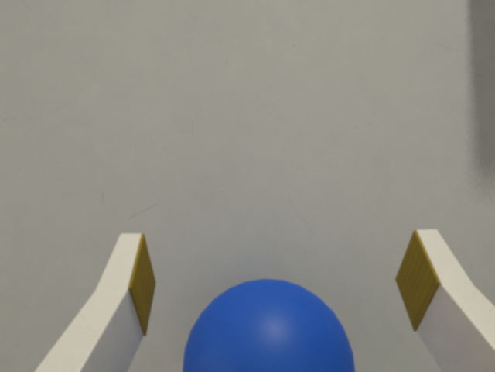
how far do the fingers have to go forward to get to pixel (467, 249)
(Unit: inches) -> Still 2.4 inches.
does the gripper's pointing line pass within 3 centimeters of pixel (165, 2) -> No.
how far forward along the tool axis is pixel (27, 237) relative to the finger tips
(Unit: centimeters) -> Approximately 4.6 centimeters.
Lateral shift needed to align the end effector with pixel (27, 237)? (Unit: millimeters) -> My estimate is 105 millimeters left.
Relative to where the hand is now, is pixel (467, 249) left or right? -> From what I can see, right.
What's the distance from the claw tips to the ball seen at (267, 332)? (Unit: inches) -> That's about 1.3 inches.
